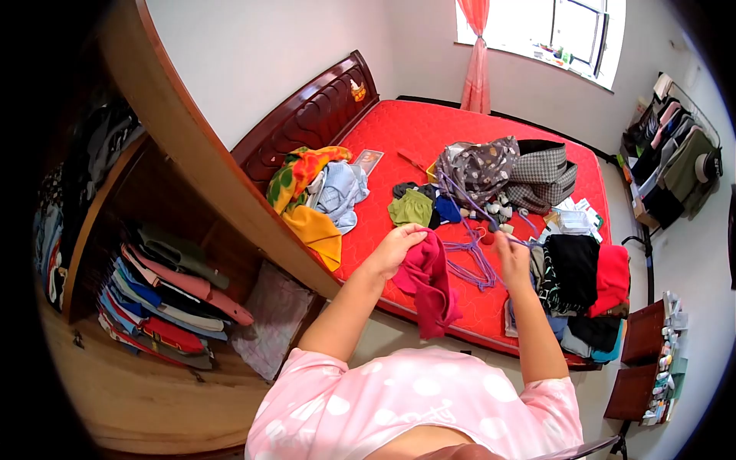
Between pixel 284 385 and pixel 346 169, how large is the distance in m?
1.268

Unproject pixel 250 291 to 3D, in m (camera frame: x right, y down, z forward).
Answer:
(-1.078, 0.418, 1.566)

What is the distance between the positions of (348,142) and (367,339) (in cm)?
159.1

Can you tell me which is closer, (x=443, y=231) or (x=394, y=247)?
(x=394, y=247)

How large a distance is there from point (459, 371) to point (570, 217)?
133.4cm

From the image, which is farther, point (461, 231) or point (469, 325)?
point (461, 231)

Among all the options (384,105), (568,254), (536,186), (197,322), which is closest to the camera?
(568,254)

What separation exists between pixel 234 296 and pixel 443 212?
55.68 inches

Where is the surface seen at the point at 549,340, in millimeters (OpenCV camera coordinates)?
(297, 191, 331)

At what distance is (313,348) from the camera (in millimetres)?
373

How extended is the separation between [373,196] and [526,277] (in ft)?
3.980

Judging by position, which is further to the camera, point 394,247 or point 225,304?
point 225,304

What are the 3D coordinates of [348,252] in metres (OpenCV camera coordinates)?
(-0.239, 0.088, 1.346)

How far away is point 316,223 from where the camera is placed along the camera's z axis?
1266 mm

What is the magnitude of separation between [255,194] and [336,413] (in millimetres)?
434

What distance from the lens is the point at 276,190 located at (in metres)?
1.222

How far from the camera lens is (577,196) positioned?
4.195ft

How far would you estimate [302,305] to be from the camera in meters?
1.474

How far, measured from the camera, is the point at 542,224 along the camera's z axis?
3.860ft

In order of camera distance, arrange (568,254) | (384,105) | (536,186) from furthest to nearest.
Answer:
(384,105)
(536,186)
(568,254)

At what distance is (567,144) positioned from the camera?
145.2cm

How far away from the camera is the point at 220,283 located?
0.840m

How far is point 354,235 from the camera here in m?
1.382
